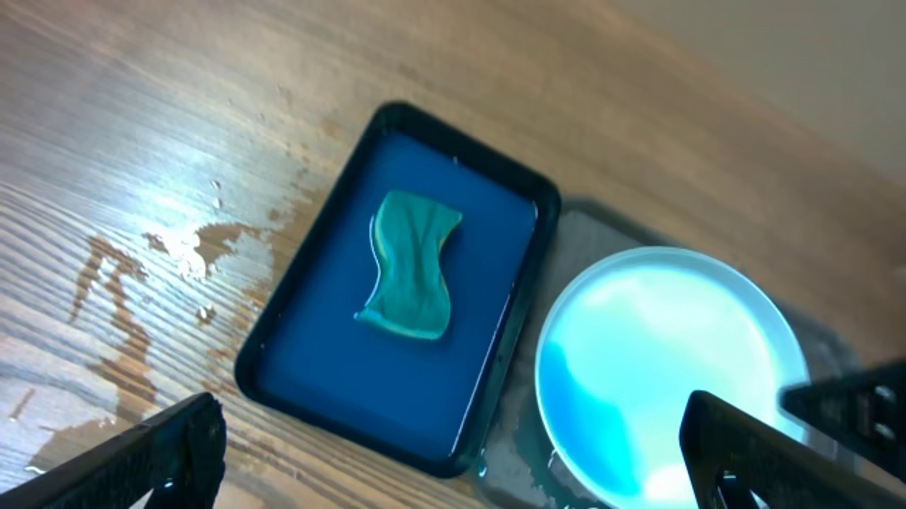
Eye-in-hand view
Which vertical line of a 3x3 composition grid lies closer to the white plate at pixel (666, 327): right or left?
right
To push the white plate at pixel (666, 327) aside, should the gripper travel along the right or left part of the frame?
right
